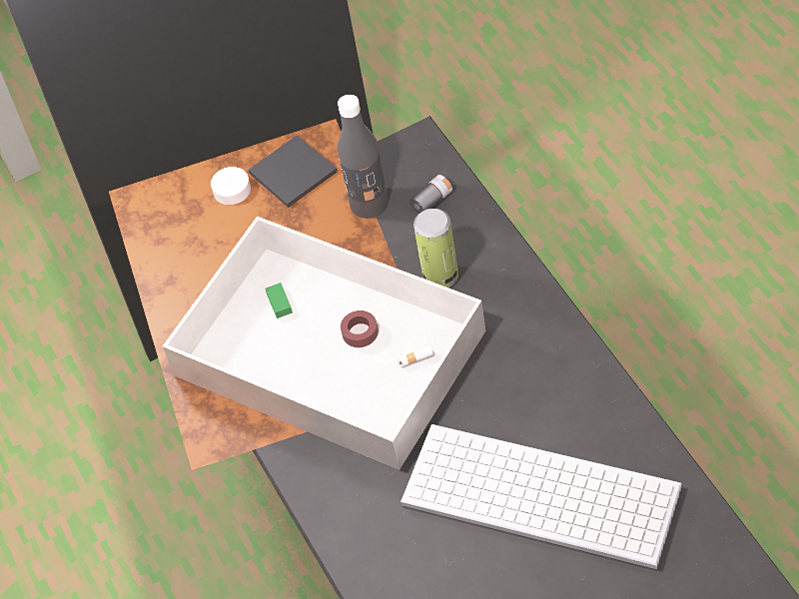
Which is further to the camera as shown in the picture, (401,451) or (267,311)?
(267,311)

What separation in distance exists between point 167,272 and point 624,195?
1.167 m

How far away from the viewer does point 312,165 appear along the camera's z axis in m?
2.974

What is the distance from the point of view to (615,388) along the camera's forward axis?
267.3 centimetres

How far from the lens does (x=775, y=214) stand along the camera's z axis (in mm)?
3660

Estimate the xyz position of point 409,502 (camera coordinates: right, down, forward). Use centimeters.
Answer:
(1.4, 27.7, 258.8)

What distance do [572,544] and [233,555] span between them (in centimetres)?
99.2

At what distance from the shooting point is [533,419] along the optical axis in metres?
2.659

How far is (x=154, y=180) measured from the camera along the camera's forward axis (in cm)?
300.7

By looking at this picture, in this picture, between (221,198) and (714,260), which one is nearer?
(221,198)

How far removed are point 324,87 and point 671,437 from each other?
1039mm

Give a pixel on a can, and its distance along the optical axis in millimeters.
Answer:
(436, 247), 2726 millimeters

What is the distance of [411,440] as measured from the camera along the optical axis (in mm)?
2641

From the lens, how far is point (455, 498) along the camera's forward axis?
2579 mm

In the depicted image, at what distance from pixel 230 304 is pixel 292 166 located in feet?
0.892

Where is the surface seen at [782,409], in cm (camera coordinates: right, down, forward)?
(68.5, 19.7, 339.9)

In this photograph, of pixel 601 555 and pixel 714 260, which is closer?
pixel 601 555

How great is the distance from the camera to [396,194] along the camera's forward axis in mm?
2932
